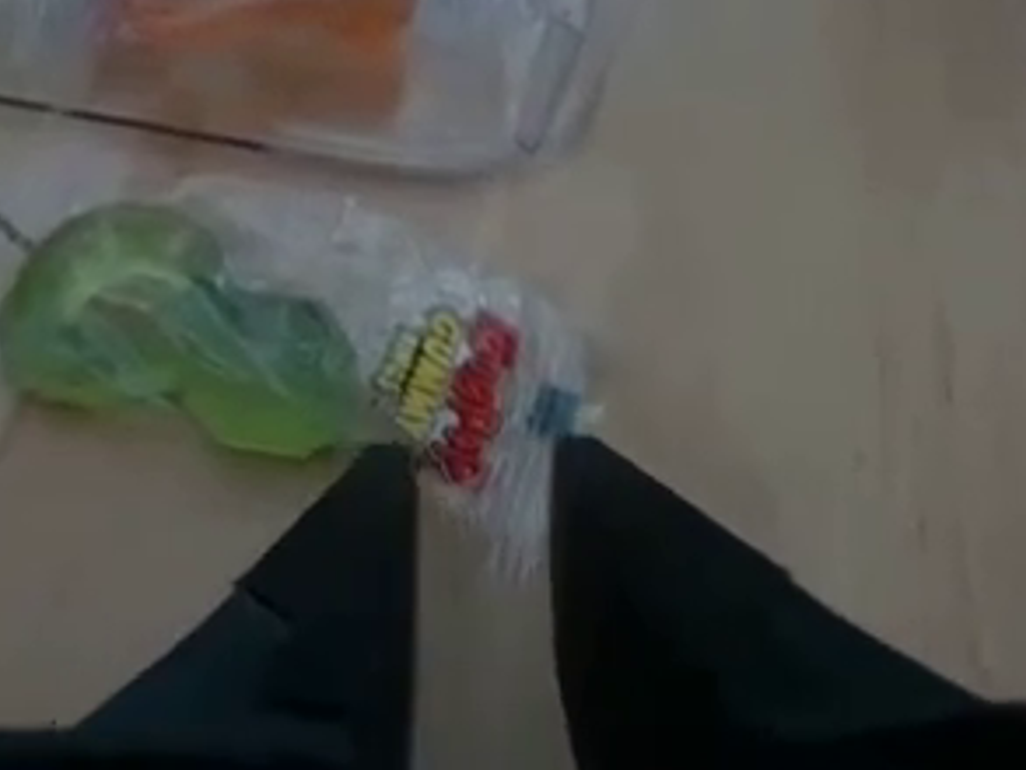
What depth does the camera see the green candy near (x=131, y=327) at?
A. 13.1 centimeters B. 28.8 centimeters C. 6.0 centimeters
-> A. 13.1 centimeters
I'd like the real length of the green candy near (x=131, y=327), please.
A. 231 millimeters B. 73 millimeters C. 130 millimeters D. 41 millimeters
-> D. 41 millimeters
